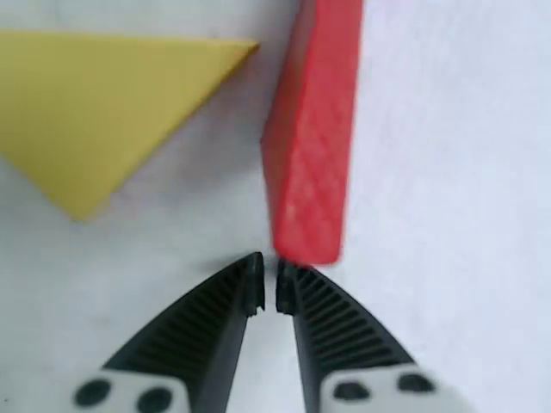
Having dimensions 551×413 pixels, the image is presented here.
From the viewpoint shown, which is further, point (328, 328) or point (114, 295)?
point (114, 295)

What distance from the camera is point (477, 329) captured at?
0.126 metres

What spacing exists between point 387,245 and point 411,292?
1.8 cm

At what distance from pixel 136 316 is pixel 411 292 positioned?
0.087 m

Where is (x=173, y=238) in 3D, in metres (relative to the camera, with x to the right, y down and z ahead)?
(-0.033, 0.009, 0.114)

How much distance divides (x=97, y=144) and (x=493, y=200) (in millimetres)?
109

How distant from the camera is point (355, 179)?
0.109 metres

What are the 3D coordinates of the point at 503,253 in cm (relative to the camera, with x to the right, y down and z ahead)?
(6.5, 1.4, 11.7)

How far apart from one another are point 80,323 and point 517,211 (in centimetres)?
13.7

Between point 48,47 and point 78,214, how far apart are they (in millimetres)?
42

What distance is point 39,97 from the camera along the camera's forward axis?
0.316 ft

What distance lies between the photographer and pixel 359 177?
109 mm

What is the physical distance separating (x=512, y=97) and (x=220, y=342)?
0.315 ft

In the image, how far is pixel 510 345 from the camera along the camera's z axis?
0.129 meters

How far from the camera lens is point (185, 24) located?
9.6 centimetres

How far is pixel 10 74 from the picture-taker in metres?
0.094

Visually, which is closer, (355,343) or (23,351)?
(355,343)

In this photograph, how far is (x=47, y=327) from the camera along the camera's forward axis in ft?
0.409

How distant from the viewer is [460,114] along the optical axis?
0.338ft

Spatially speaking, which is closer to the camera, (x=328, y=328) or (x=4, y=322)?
(x=328, y=328)

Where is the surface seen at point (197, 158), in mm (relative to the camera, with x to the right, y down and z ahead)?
(-24, -13, 107)
